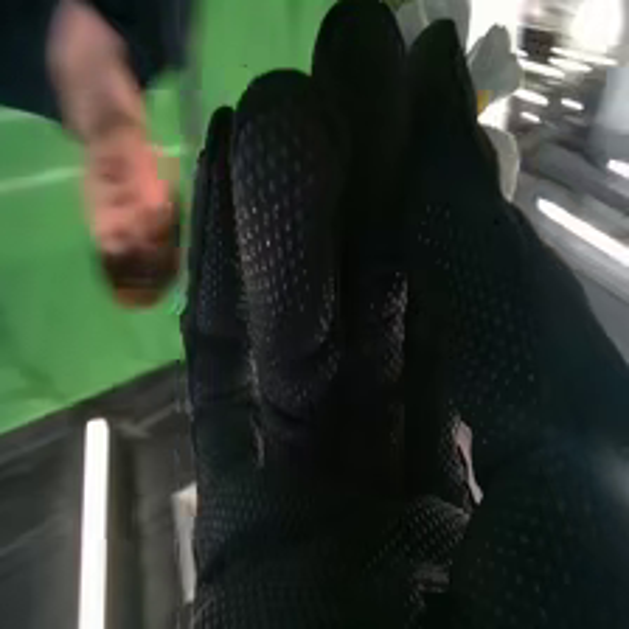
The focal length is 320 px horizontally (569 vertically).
farther object (pixel (138, 338) | pixel (32, 147)): Pixel (138, 338).
farther object (pixel (74, 105) | pixel (237, 82)): Pixel (237, 82).
farther object (pixel (82, 383) | pixel (49, 88)): Pixel (82, 383).
pixel (9, 228) distance from lens: 41 inches.
real distance pixel (138, 338) to pixel (9, 228): 20 inches.
